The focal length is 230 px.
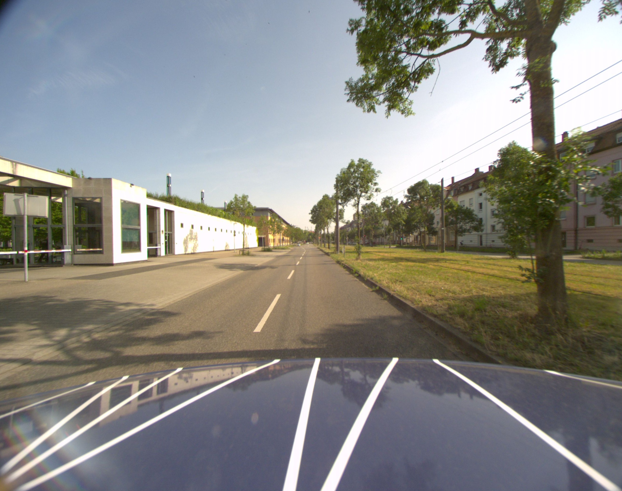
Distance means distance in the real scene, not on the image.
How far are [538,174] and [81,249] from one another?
21.7 m

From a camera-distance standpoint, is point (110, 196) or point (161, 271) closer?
point (161, 271)

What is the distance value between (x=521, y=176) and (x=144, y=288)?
11.2 m

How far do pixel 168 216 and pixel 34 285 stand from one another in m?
17.6

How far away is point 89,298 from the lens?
737cm

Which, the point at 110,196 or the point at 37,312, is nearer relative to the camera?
the point at 37,312

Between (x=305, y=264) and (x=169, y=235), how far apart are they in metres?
17.3

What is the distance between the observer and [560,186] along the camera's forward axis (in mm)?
2809

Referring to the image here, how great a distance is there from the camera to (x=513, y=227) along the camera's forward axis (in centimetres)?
294

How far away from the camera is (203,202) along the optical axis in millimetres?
32819

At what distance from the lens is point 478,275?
30.1 feet

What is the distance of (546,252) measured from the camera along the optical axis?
3.00 m

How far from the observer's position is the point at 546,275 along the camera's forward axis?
2.98 meters

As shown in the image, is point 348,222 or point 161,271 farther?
point 348,222

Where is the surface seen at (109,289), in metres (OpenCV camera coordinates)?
(-7.39, 1.61, 8.74)

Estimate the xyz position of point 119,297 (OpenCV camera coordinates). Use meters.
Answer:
(-6.04, 1.66, 7.51)

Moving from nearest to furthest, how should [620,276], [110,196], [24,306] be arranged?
[24,306], [620,276], [110,196]

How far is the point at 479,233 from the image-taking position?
152 feet

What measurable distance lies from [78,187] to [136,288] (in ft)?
36.4

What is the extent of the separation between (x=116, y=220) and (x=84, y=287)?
26.4 feet

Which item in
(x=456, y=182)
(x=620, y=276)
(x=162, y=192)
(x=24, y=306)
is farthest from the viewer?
(x=456, y=182)

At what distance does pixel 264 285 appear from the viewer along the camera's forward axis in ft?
30.6

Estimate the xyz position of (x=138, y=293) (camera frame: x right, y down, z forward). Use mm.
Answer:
(-5934, 1663, 8142)
